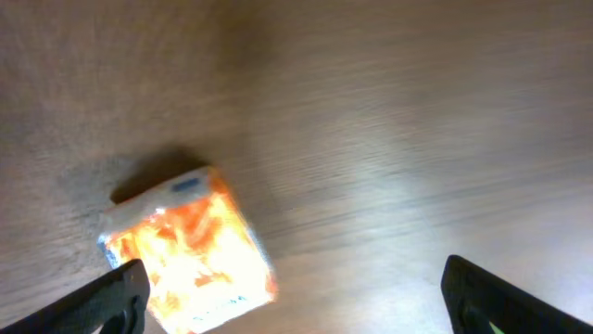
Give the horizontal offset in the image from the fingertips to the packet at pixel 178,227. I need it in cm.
4.5 centimetres to the left
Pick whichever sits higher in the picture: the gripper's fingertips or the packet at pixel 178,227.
the packet at pixel 178,227
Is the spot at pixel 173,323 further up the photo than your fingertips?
no
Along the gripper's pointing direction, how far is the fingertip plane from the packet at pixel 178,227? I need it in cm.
around 2.3 centimetres
